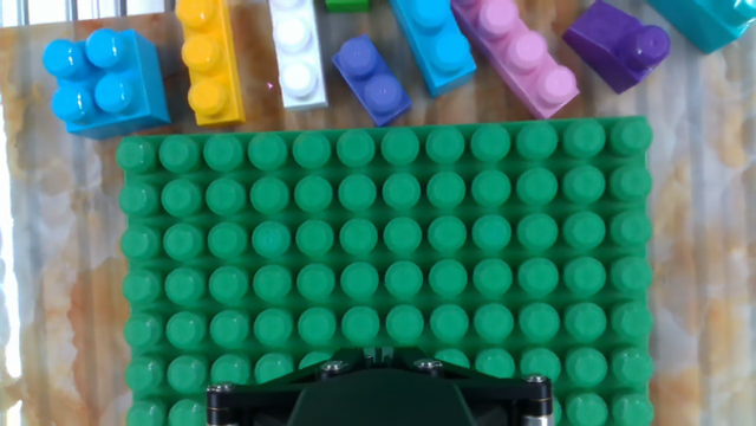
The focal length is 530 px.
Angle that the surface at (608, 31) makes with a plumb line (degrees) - 62°
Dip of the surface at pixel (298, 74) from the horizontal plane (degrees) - 9°
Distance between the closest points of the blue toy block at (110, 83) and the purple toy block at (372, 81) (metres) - 0.13 m
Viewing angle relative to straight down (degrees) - 2°
